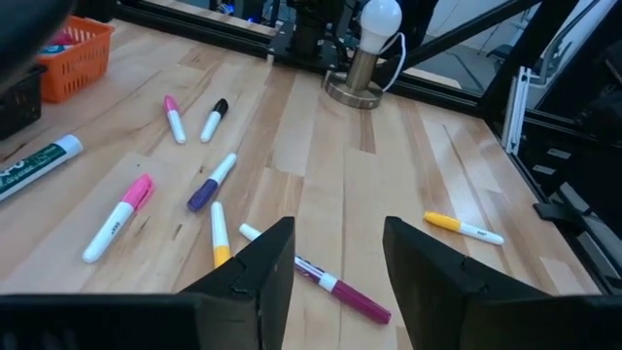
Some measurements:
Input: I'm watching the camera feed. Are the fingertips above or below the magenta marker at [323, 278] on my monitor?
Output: above
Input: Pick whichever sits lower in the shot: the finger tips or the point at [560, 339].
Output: the point at [560, 339]
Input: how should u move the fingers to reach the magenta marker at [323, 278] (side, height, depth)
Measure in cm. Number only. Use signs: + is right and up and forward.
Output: (-0.3, -9.9, 10.4)
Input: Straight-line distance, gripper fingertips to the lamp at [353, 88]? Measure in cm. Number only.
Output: 43.7
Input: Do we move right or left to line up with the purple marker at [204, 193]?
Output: left
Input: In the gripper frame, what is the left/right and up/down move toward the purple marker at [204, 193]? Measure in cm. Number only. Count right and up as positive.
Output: (-10.6, -5.2)
